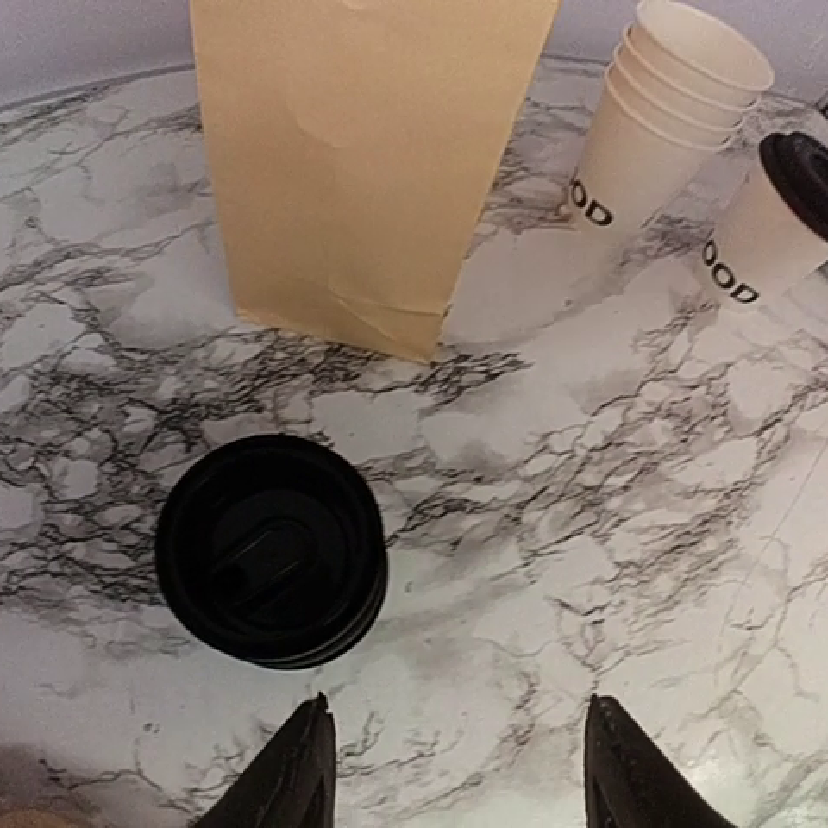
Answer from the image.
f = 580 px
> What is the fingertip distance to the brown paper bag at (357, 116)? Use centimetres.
17.6cm
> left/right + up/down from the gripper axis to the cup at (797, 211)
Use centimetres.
right: 20.0cm, up: 8.2cm
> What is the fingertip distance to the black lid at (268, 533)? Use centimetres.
15.3cm
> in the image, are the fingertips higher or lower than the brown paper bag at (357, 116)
lower
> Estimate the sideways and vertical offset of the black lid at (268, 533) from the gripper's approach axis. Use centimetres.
left: 7.7cm, down: 4.7cm
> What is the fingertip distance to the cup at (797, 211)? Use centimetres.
33.1cm
